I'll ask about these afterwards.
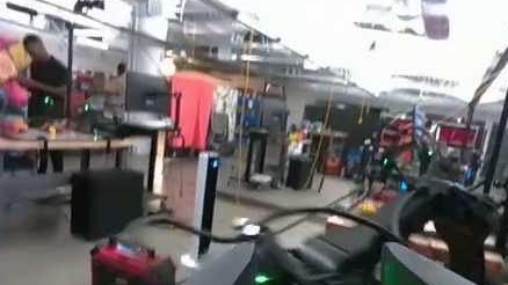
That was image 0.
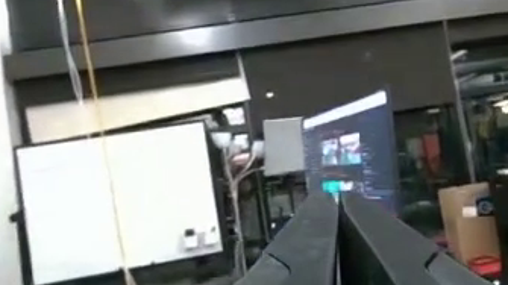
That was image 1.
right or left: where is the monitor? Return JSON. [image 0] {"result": "left"}
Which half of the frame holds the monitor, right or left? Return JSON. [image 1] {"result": "right"}
